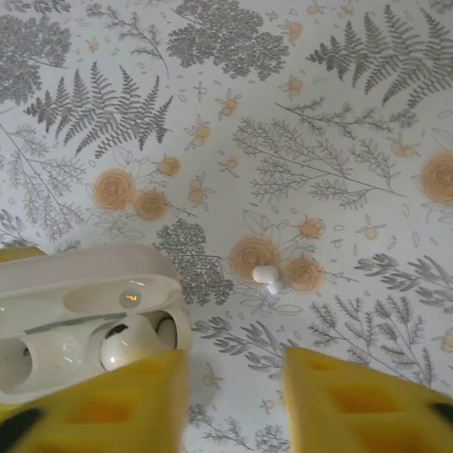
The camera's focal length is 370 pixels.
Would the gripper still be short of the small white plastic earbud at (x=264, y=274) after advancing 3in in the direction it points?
yes

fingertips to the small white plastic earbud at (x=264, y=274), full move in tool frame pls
27mm right, 88mm down, 182mm forward

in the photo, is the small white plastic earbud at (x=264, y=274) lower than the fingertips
no

